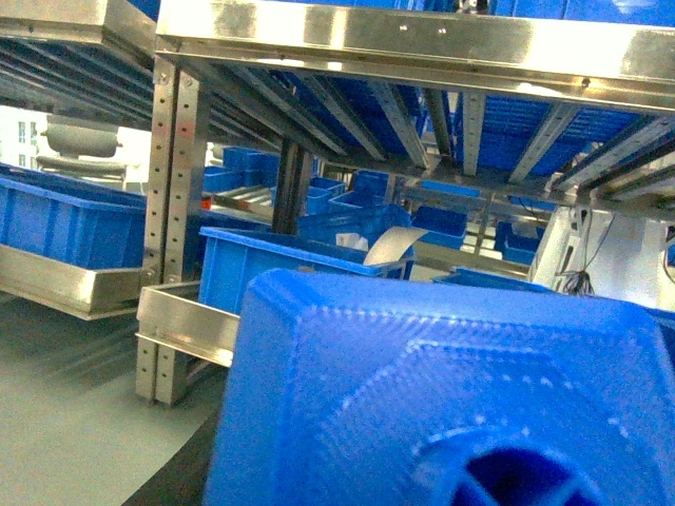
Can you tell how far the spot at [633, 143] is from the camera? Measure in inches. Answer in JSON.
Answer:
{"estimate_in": 31.2}
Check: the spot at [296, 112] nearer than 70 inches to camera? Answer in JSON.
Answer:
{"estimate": true}
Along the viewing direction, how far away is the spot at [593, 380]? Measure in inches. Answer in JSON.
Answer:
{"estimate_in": 2.5}
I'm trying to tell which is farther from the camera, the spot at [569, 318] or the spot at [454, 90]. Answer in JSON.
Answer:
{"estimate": "spot at [454, 90]"}
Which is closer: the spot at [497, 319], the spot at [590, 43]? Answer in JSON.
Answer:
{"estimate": "spot at [497, 319]"}
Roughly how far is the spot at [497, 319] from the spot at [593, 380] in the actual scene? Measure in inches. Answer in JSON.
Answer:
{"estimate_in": 0.6}
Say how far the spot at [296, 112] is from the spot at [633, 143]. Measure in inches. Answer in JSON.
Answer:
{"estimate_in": 30.9}
